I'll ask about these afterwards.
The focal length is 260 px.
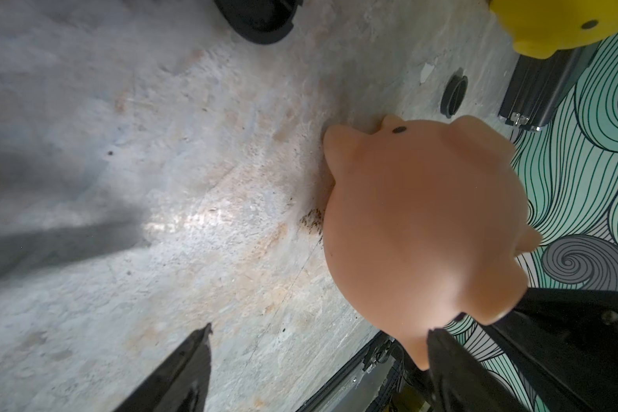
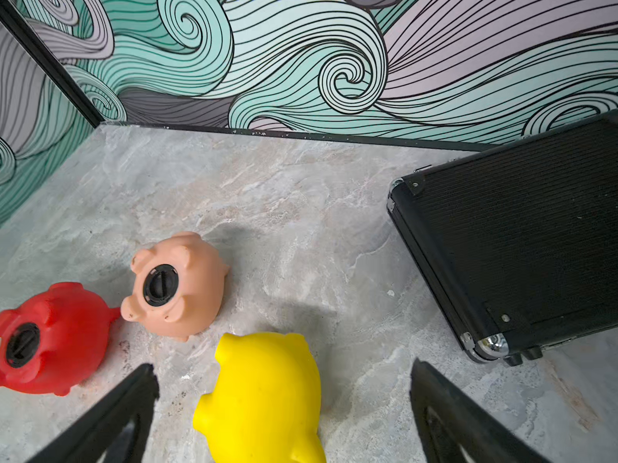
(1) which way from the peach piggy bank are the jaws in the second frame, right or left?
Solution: right
